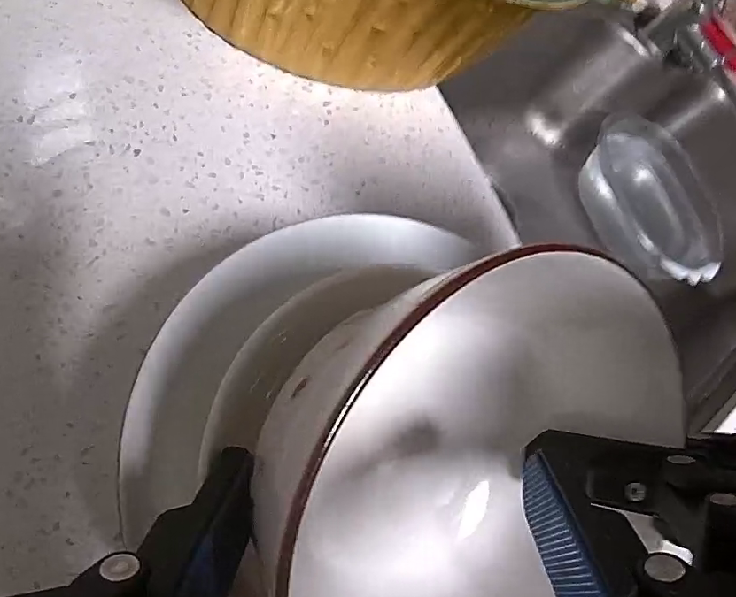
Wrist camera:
Find a white bowl and give the pixel. Answer: (478, 533)
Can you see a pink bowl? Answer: no
Tell me the distance between the surface at (240, 309) and the surface at (202, 585). Answer: approximately 84 mm
